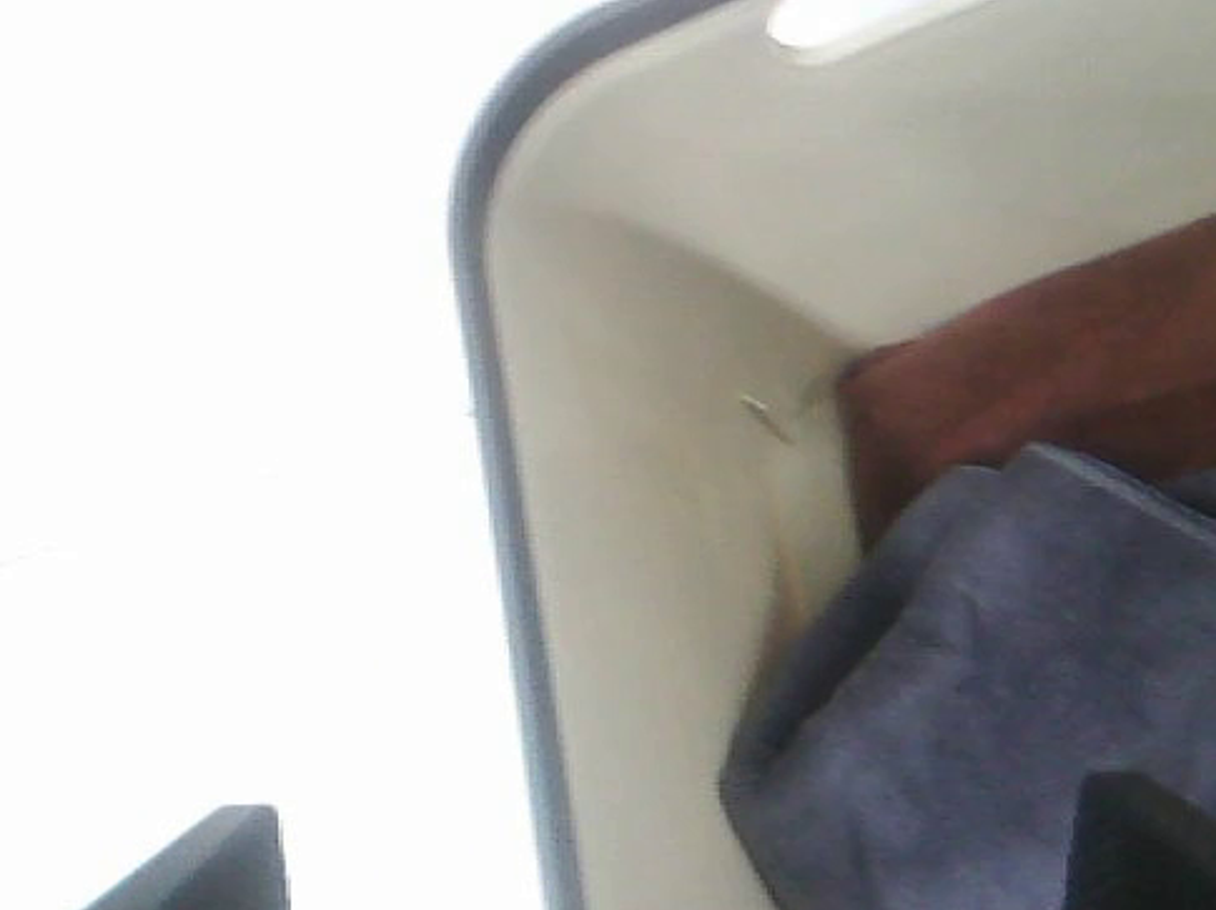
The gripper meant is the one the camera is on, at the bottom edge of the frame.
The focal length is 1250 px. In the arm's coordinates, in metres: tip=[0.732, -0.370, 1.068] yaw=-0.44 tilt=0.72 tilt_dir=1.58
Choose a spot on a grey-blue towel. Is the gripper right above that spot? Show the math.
Grey-blue towel: at (1036, 725)
Spot straight below the gripper: (944, 895)
Offset right in the picture ≈ 0.025 m
Offset up in the picture ≈ 0.045 m
Picture right, in the arm's axes = (cos(yaw), sin(yaw)) = (cos(-0.44), sin(-0.44)) = (0.905, -0.426)
Picture up, in the arm's axes = (-sin(yaw), cos(yaw)) = (0.426, 0.905)
Move = offset right · picture right + offset up · picture up = 0.025 · (0.905, -0.426) + 0.045 · (0.426, 0.905) = (0.042, 0.030) m
Target = tip + move = (0.732, -0.370) + (0.042, 0.030) = (0.774, -0.340) m
Distance to move = √(0.042² + 0.030²) = 0.052 m
Lined up (within 0.02 m)? 0.052 ≥ 0.02, so no
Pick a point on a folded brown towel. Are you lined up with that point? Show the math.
Folded brown towel: at (1111, 349)
Spot straight below the gripper: (944, 895)
Offset right in the picture ≈ 0.055 m
Offset up in the picture ≈ 0.171 m
Picture right, in the arm's axes = (cos(yaw), sin(yaw)) = (cos(-0.44), sin(-0.44)) = (0.905, -0.426)
Picture up, in the arm's axes = (-sin(yaw), cos(yaw)) = (0.426, 0.905)
Move = offset right · picture right + offset up · picture up = 0.055 · (0.905, -0.426) + 0.171 · (0.426, 0.905) = (0.123, 0.131) m
Target = tip + move = (0.732, -0.370) + (0.123, 0.131) = (0.855, -0.239) m
Distance to move = √(0.123² + 0.131²) = 0.180 m
Lined up (within 0.02 m)? 0.180 ≥ 0.02, so no
